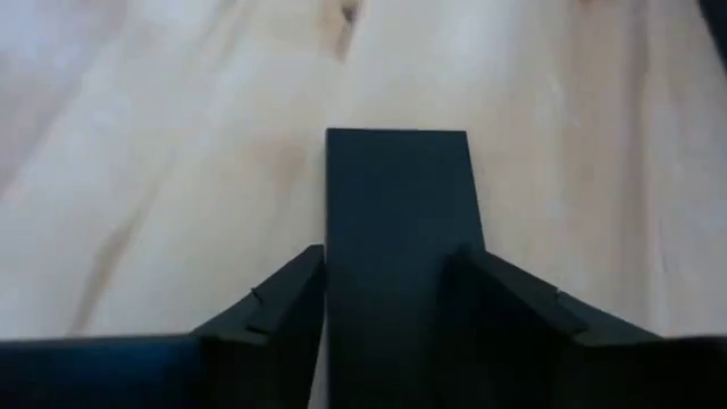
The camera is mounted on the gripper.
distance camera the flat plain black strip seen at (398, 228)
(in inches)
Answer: 4.2 inches
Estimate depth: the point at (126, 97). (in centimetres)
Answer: 12.3 centimetres
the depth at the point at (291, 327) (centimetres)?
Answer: 6.9 centimetres
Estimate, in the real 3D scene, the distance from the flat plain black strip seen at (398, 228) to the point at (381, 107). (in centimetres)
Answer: 4.7 centimetres
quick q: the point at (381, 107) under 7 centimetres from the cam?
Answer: No
